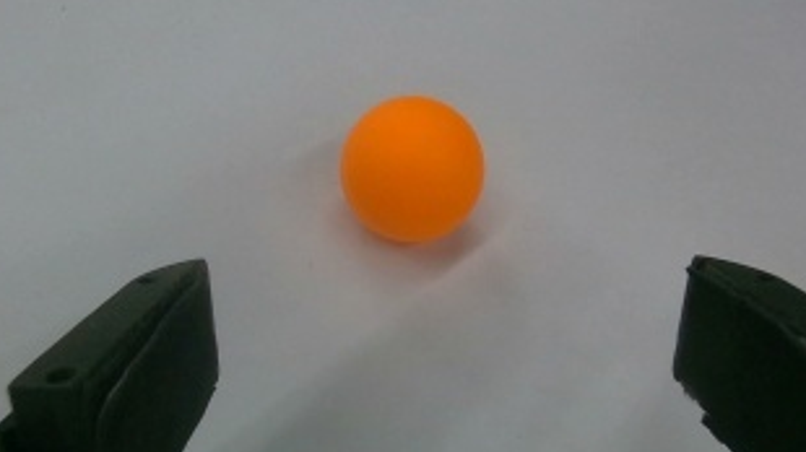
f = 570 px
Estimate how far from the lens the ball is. 14.3 cm
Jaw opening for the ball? 3.8 cm
